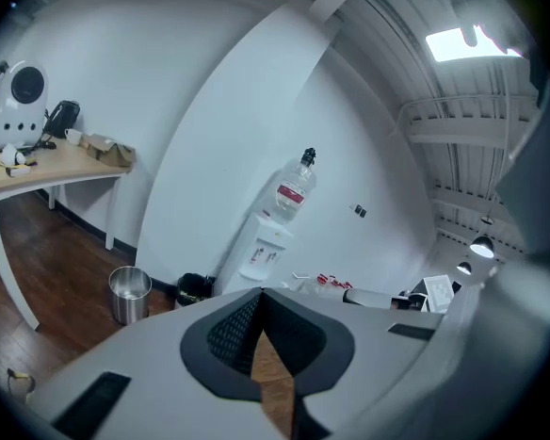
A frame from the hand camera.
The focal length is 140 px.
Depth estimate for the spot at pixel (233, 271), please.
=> It's about 967 mm away.
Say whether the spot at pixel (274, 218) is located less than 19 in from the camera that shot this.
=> No.
